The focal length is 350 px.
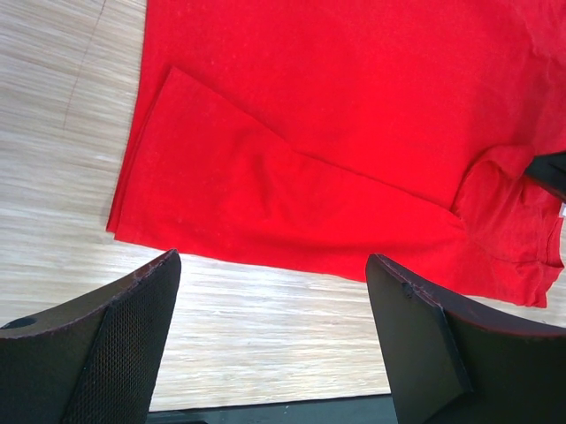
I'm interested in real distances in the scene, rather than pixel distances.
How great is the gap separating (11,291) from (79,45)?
18.6 cm

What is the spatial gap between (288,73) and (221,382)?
0.980 ft

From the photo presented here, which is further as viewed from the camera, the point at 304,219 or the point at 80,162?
the point at 304,219

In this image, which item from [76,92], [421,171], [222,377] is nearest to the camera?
[76,92]

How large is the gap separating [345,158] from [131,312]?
11.23 inches

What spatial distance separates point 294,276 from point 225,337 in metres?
0.088

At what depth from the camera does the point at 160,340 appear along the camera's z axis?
12.2cm

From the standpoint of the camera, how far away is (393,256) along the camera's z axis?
39.4 centimetres

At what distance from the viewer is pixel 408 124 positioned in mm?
374

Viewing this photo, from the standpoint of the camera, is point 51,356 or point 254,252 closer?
point 51,356

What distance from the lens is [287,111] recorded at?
0.317 m

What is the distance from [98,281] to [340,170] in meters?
0.238

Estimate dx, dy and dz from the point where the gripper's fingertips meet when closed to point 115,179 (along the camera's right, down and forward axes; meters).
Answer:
(-0.128, -0.045, 0.120)

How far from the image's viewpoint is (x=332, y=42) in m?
0.324

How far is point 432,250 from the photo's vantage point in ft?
1.360

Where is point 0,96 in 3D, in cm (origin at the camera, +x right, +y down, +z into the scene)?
(-19.1, -7.9, 23.2)

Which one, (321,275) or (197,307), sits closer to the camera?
(197,307)

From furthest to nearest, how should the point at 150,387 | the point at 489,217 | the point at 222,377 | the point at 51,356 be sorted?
the point at 489,217
the point at 222,377
the point at 150,387
the point at 51,356

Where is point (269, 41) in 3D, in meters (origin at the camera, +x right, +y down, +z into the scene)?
(-0.013, -0.149, 0.300)

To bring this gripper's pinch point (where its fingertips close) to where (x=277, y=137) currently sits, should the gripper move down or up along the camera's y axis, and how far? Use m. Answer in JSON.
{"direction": "up", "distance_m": 0.088}

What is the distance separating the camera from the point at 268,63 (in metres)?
0.303

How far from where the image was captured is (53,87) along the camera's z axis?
0.243 m

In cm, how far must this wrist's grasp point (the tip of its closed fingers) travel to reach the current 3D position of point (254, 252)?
17.9

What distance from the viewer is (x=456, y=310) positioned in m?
0.083

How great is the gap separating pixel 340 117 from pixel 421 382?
0.284m

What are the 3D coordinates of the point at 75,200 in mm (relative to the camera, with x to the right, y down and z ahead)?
(-157, -10, 260)

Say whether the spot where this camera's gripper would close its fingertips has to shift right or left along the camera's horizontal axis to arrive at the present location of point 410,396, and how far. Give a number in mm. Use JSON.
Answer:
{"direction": "right", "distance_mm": 41}
